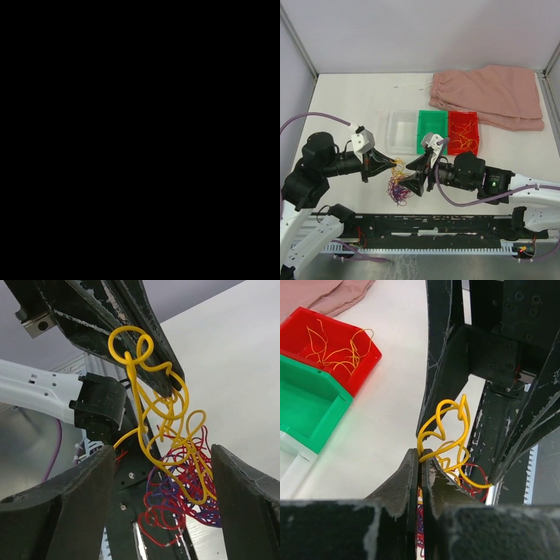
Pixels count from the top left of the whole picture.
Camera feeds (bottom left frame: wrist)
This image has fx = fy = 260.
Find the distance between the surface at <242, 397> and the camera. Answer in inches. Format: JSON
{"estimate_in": 17.6}
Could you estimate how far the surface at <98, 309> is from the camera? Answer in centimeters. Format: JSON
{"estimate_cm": 12.1}
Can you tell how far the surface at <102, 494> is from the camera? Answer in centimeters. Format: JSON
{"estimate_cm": 11.8}
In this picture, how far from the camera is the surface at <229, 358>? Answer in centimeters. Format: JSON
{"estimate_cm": 50.4}
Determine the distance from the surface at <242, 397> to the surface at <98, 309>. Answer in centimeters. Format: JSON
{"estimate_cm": 38.4}
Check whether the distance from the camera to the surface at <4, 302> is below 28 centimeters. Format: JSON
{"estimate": false}
